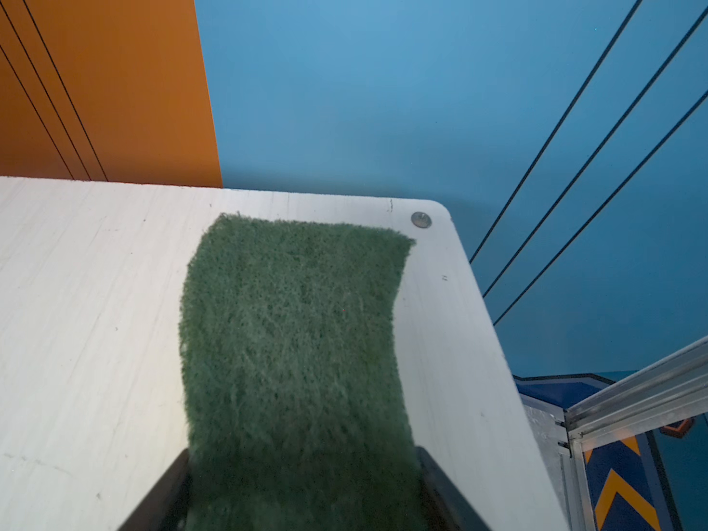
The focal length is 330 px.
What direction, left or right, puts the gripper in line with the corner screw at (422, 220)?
For the corner screw at (422, 220), it's right.
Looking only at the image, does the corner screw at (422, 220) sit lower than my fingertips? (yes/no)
No.
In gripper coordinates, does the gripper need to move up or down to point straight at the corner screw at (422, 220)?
Shift up.
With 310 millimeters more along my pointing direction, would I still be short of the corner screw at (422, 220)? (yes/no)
No.
